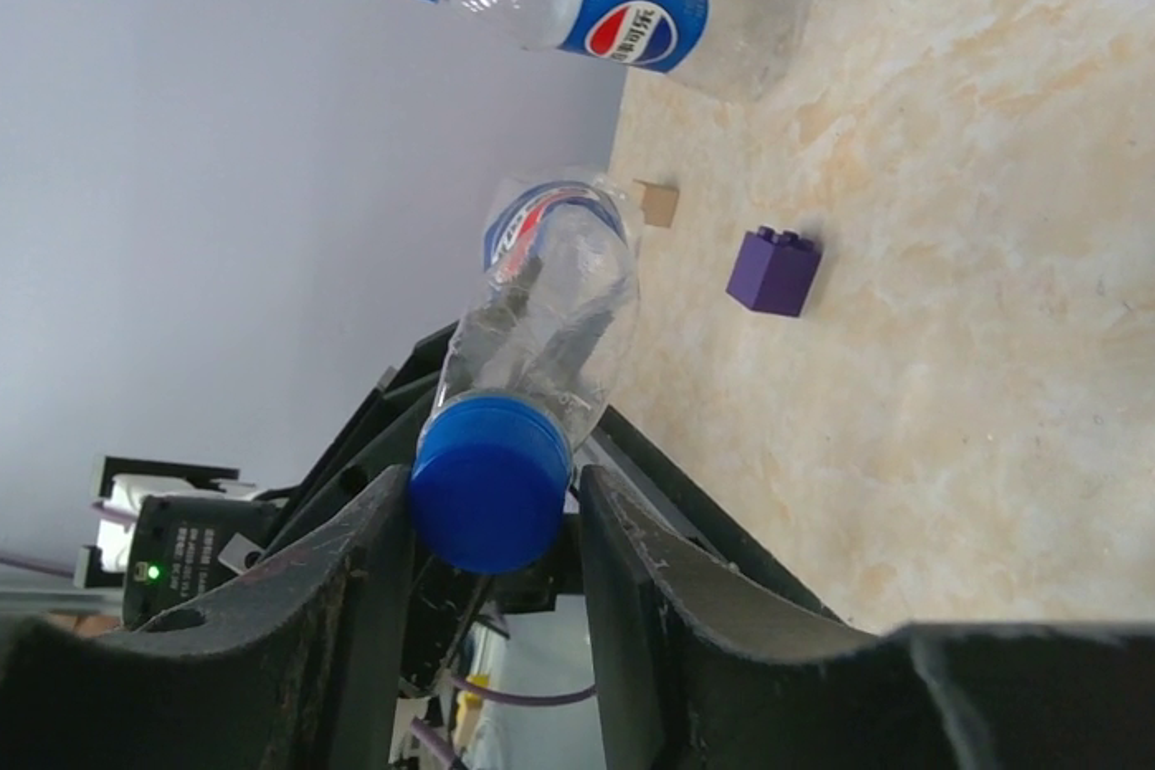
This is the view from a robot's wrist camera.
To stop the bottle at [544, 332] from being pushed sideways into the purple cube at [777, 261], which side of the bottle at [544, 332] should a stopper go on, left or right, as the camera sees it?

right

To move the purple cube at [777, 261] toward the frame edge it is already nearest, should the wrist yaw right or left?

left

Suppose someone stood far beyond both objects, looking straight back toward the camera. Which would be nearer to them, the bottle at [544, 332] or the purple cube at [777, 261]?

the purple cube

